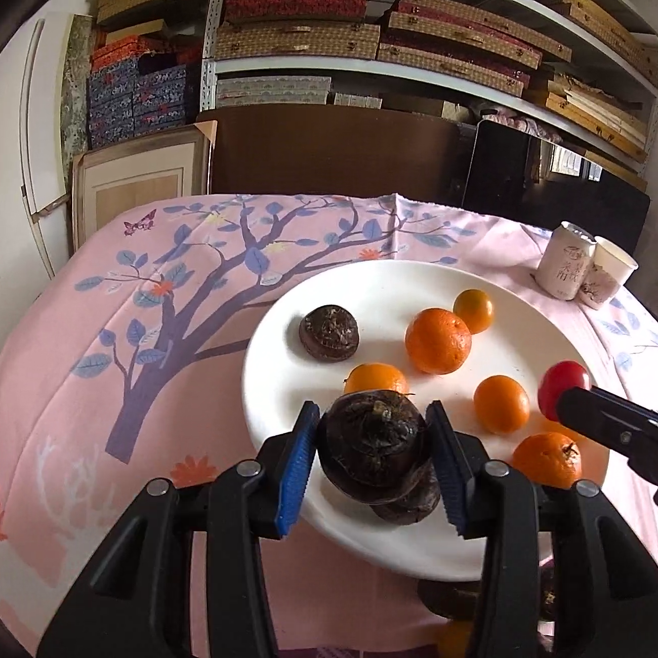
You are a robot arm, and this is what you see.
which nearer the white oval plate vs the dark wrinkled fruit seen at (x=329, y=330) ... dark wrinkled fruit
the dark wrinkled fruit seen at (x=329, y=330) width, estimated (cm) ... 4
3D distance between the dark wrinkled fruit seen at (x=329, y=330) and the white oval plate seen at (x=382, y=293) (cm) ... 8
